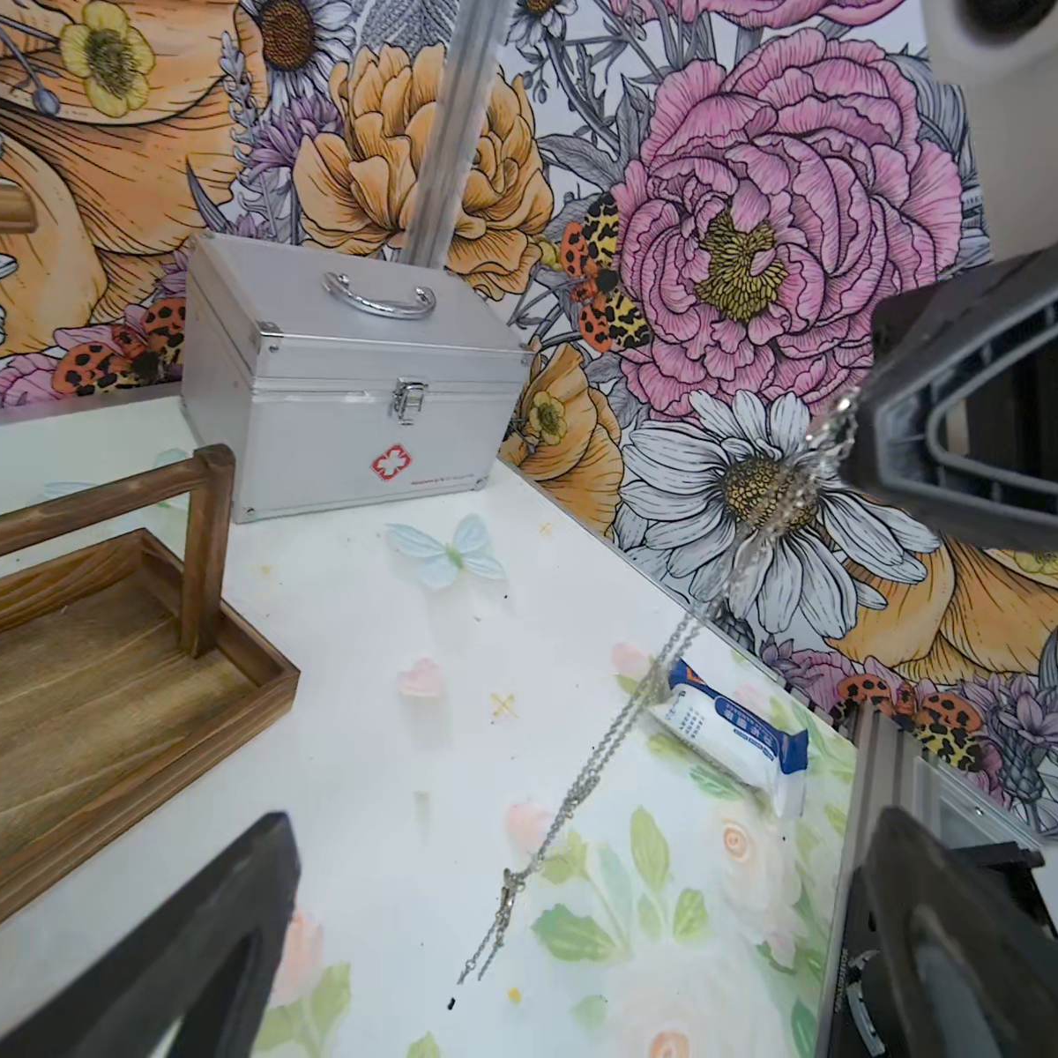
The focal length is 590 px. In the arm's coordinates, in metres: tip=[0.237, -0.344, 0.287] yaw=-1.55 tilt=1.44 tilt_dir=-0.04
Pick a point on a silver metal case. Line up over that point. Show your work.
Silver metal case: pixel (350, 395)
Where the gripper would land: below the picture
Error right in the picture ≈ -0.131 m
Error up in the picture ≈ 0.388 m
Picture right, in the arm's axes = (cos(yaw), sin(yaw)) = (cos(-1.55), sin(-1.55)) = (0.021, -1.000)
Picture up, in the arm's axes = (-sin(yaw), cos(yaw)) = (1.000, 0.021)
Move = error right · picture right + error up · picture up = -0.131 · (0.021, -1.000) + 0.388 · (1.000, 0.021) = (0.385, 0.139) m
Target = tip + move = (0.237, -0.344) + (0.385, 0.139) = (0.622, -0.205) m
Length of the move = √(0.385² + 0.139²) = 0.409 m
Lined up already (within 0.02 m)? 0.409 ≥ 0.02, so no
